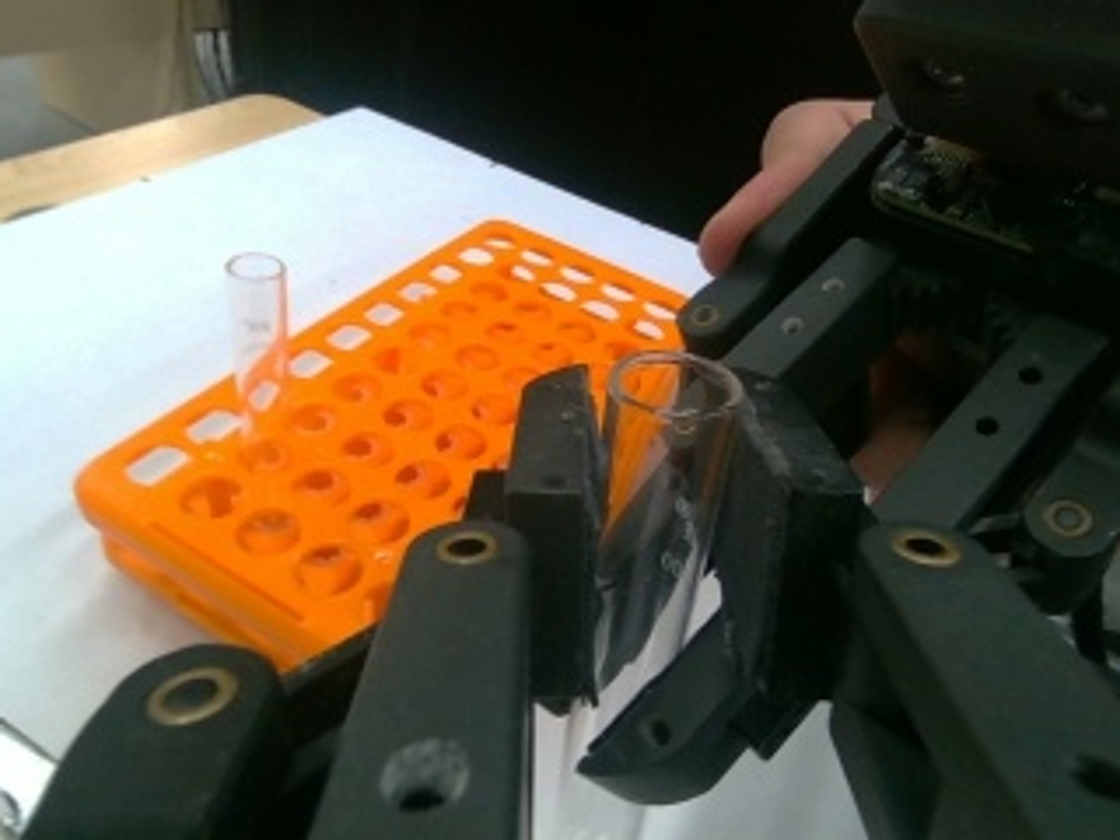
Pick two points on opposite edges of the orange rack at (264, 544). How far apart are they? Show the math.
Physical size ≈ 24.2 cm
Opposite edges: (155, 590), (646, 280)
Apparent size = √((646 - 155)² + (590 - 280)²) = 581 px
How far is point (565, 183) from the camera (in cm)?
124.4
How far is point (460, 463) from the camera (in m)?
0.255
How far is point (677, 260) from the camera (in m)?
0.485
